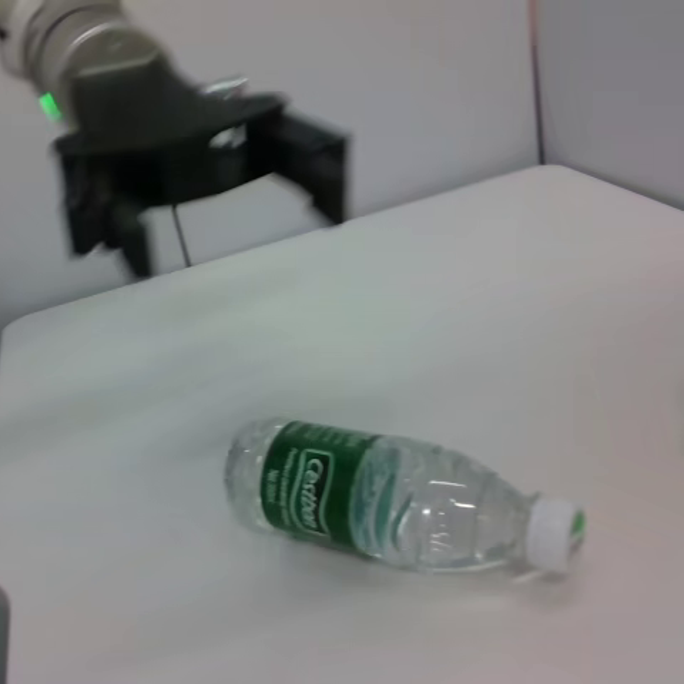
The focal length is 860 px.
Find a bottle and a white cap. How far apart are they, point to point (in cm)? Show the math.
Bottle: pixel (403, 502), depth ≈ 39.9 cm
White cap: pixel (556, 530), depth ≈ 37.0 cm
Offset across the image ≈ 5.9 cm
Depth offset = 39.9 - 37.0 = 2.9 cm
Total distance = √(offset across the image² + depth offset²) = √(5.9² + 2.9²) = 6.6 cm
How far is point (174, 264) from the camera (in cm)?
90.6
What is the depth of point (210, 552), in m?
0.475
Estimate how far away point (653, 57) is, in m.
0.726
